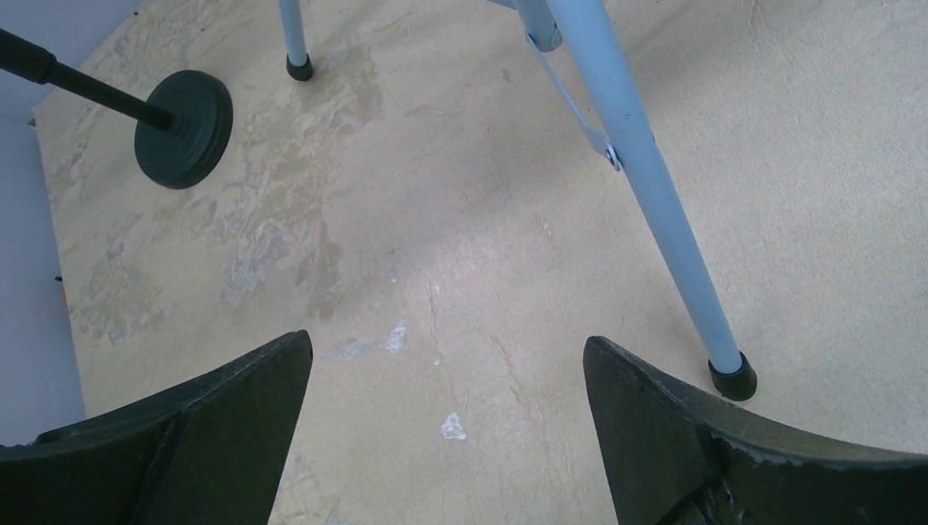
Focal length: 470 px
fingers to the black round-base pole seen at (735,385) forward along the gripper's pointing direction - 1.1 inches
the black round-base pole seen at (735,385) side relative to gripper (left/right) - right
